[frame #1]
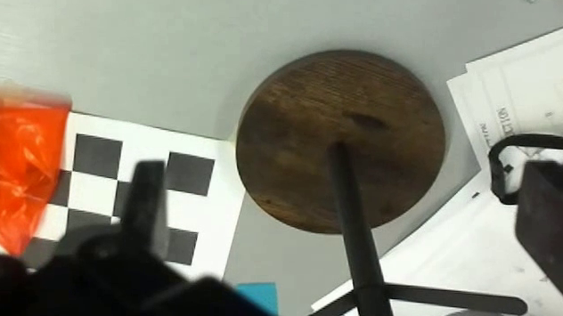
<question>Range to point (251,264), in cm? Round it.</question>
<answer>Roughly 62 cm</answer>
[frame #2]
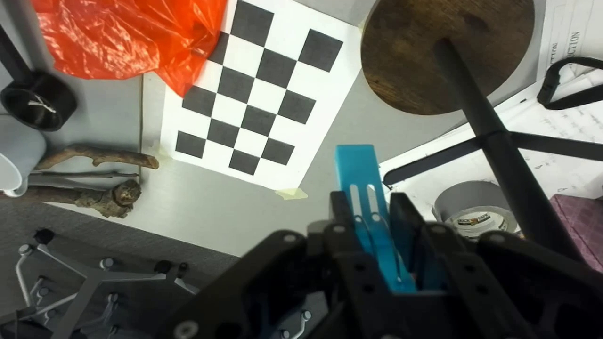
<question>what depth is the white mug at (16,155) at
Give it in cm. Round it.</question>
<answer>Roughly 46 cm</answer>
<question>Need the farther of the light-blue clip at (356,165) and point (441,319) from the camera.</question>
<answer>The light-blue clip at (356,165)</answer>
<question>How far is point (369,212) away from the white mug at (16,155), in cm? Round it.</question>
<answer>Roughly 51 cm</answer>
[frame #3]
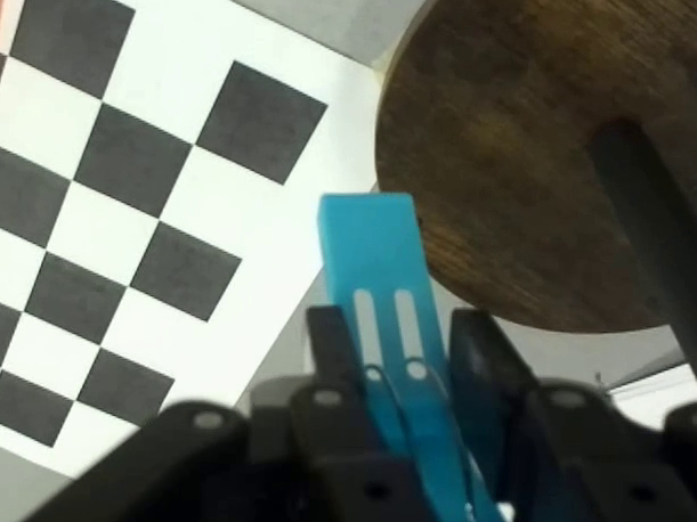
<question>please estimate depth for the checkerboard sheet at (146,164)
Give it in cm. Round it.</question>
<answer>Roughly 34 cm</answer>
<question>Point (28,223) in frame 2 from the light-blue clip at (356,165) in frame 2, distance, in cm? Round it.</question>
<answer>Roughly 251 cm</answer>
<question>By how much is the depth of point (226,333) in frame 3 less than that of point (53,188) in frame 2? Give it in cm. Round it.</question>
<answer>19 cm</answer>
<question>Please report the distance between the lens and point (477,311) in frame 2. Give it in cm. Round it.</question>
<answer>Roughly 8 cm</answer>
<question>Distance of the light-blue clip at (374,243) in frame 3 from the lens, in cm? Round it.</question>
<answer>Roughly 19 cm</answer>
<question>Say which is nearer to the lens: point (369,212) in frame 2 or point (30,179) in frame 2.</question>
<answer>Point (369,212) in frame 2</answer>
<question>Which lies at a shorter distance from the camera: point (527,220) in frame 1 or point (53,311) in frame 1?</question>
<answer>Point (53,311) in frame 1</answer>
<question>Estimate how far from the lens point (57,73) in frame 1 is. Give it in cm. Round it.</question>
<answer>Roughly 51 cm</answer>
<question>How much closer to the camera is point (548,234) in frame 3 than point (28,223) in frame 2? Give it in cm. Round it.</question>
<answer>172 cm</answer>
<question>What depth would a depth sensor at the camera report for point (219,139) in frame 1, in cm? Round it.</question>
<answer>Roughly 55 cm</answer>
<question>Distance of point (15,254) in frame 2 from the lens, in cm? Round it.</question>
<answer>Roughly 229 cm</answer>
